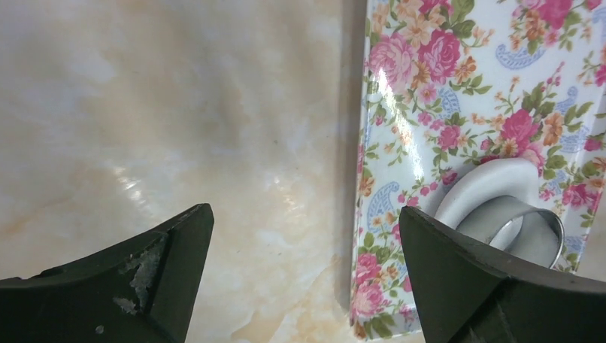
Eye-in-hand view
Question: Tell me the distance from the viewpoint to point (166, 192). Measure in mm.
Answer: 196 millimetres

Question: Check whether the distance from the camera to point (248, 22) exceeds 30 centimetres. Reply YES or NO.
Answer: NO

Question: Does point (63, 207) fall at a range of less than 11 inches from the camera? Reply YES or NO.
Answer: YES

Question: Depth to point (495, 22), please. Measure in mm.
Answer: 206 millimetres

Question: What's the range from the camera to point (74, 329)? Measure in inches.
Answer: 2.5 inches

